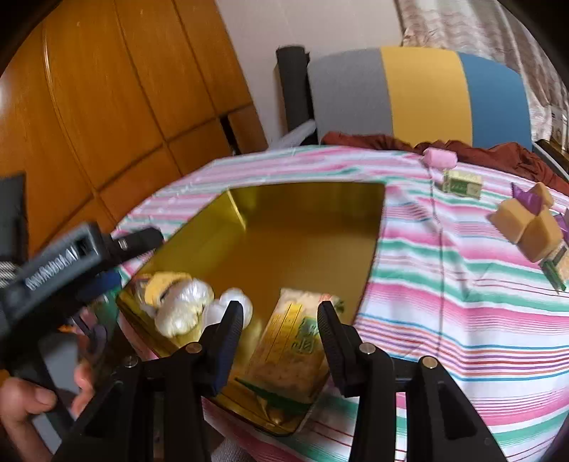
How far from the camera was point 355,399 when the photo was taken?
12.7 centimetres

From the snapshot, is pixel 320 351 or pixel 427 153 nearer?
pixel 320 351

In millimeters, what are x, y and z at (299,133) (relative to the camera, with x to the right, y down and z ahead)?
(90, -496, 844)

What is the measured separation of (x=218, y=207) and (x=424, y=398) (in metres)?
0.382

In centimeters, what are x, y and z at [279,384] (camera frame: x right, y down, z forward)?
(0.0, 9.6, 13.3)

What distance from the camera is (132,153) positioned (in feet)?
2.234

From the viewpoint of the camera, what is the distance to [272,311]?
22.4 centimetres

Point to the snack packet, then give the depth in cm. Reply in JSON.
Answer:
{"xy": [294, 351], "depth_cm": 14.8}

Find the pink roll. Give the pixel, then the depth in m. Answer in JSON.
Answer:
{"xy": [439, 158], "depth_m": 0.308}

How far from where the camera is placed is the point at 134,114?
63.0cm

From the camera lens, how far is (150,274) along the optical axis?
276mm

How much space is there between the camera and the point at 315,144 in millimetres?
1010

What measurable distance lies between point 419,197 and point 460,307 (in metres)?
0.185

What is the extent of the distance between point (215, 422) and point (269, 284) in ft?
0.541

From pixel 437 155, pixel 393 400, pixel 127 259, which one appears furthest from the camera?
pixel 437 155

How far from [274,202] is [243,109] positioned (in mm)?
1183

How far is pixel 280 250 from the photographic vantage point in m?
0.294

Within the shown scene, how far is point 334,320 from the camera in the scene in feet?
0.324

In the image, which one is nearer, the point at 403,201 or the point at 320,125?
the point at 403,201
